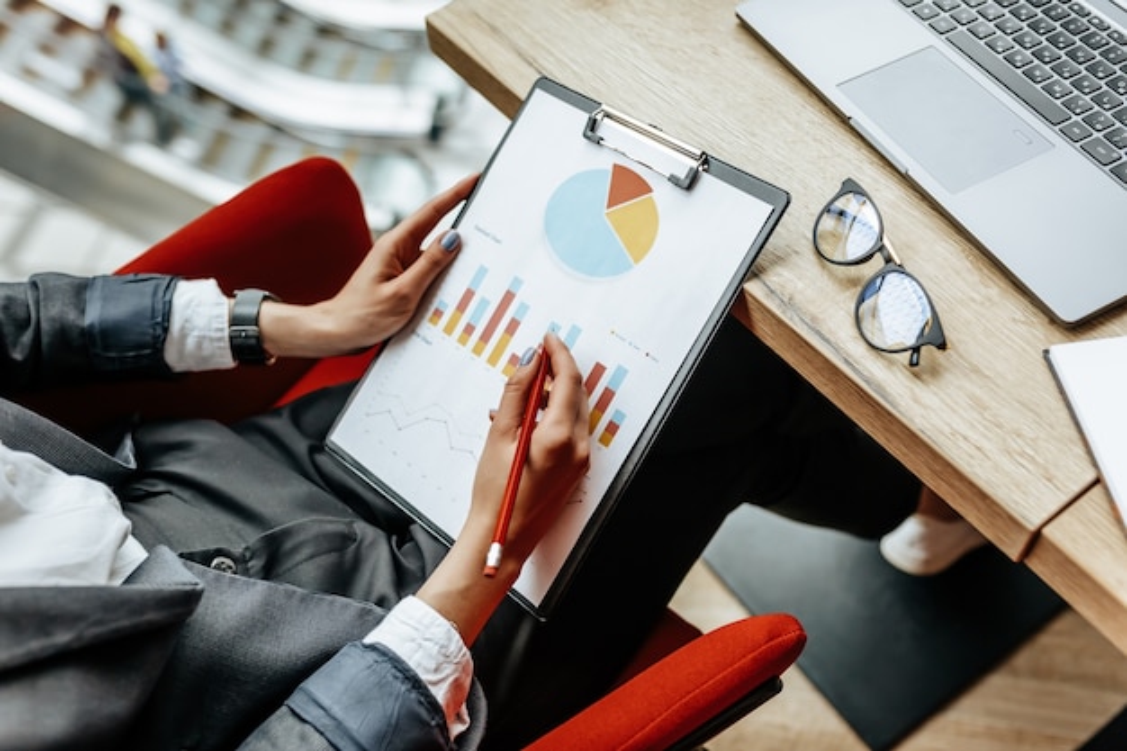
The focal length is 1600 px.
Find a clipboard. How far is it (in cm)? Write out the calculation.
Position in the image: (575, 278)
Endpoints: (413, 515), (683, 143)
Size in pixels = sqrt((683 - 413)**2 + (515 - 143)**2) = 460 px
Physical size ~ 32.4 cm
Distance from the camera = focal length * physical size / size in pixels = 1600 * 32.4 / 460 = 112.7 cm
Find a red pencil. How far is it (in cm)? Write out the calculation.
Position in the image: (517, 467)
Endpoints: (488, 575), (546, 353)
Size in pixels = sqrt((546 - 488)**2 + (575 - 353)**2) = 229 px
Physical size ~ 15.2 cm
Distance from the camera = focal length * physical size / size in pixels = 1600 * 15.2 / 229 = 106.2 cm
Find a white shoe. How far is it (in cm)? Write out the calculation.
Position in the image: (929, 544)
Endpoints: (881, 551), (983, 537)
Size in pixels = sqrt((983 - 881)**2 + (551 - 537)**2) = 103 px
Physical size ~ 10.2 cm
Distance from the camera = focal length * physical size / size in pixels = 1600 * 10.2 / 103 = 158.4 cm
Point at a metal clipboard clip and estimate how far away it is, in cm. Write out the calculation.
Position in the image: (647, 146)
Endpoints: (587, 117), (701, 171)
Size in pixels = sqrt((701 - 587)**2 + (171 - 117)**2) = 126 px
Physical size ~ 8.7 cm
Distance from the camera = focal length * physical size / size in pixels = 1600 * 8.7 / 126 = 110.5 cm
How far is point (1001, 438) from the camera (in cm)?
100.7
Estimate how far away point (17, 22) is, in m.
2.121
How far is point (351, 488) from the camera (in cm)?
121.2
